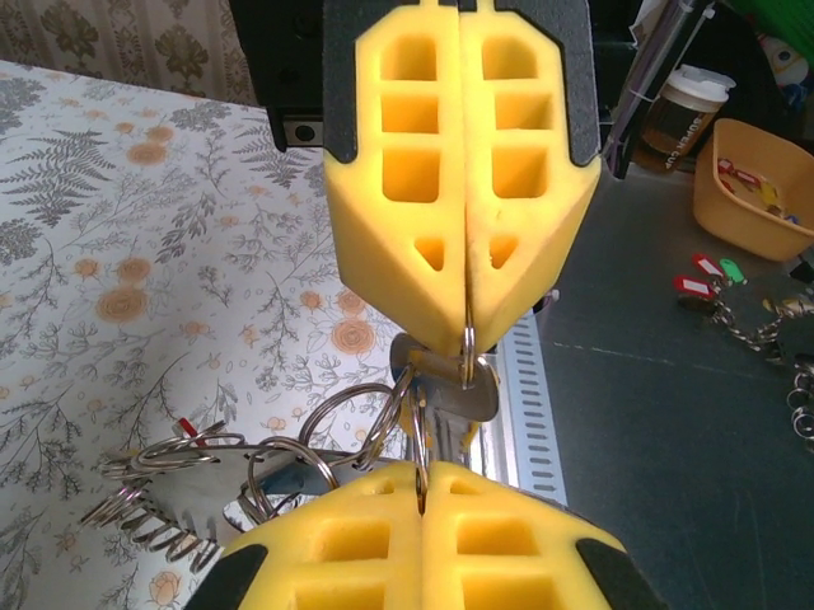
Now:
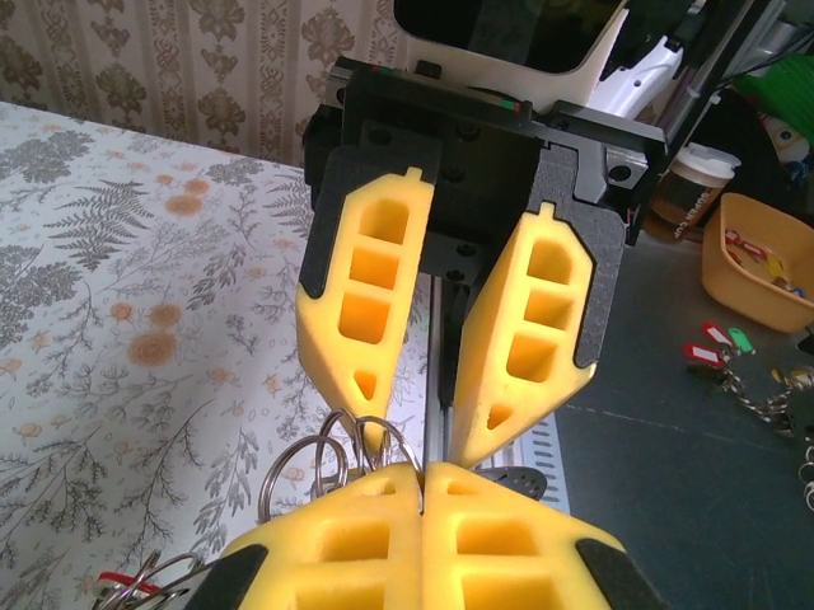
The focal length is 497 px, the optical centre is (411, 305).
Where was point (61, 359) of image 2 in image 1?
[25, 319]
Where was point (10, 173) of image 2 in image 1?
out of view
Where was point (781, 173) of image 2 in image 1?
[778, 97]
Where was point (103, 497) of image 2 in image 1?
[79, 455]
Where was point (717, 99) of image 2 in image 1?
[711, 13]
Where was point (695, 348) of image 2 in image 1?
[685, 281]
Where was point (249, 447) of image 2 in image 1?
[228, 399]
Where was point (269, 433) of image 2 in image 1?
[247, 385]
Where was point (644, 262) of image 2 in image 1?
[634, 195]
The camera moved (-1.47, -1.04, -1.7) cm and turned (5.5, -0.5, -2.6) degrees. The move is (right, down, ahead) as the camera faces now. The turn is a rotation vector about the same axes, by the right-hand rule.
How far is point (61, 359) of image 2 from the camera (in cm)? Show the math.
Same point in image 1: (25, 319)
Lens distortion: small
With the camera's turn undone = (25, 319) rotated by (-5.5, 0.5, 2.6) degrees = (28, 349)
Parallax in x = 28 - 61 = -33 px
Pixels from centre = 28 - 411 = -383 px
Depth = (focal length * move right - pixels from centre * move ahead) / parallax = (497 * (-1.47) - (-383) * (-1.7)) / (-33) = (-730.59 - 651.1) / (-33) = -1381.69 / (-33) = 41.9 cm
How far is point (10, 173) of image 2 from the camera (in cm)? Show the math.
Same point in image 1: out of view, so can't triangulate
Depth by eye ~ 56.3 cm
